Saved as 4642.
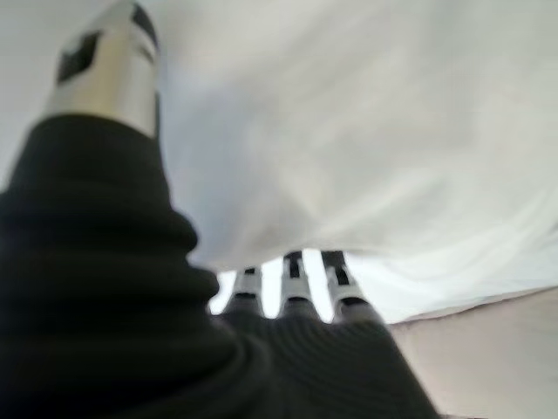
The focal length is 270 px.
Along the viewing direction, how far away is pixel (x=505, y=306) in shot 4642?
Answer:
Roughly 18.6 inches.
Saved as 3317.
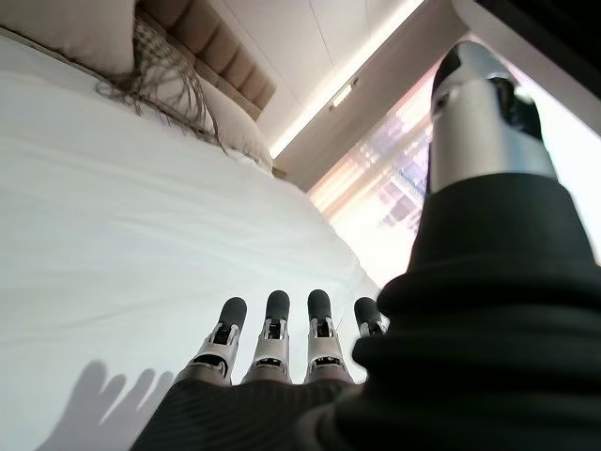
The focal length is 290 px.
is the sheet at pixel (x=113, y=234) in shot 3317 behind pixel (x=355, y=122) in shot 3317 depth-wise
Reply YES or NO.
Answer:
NO.
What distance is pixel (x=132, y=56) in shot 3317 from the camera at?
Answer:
About 37.2 inches from the camera.
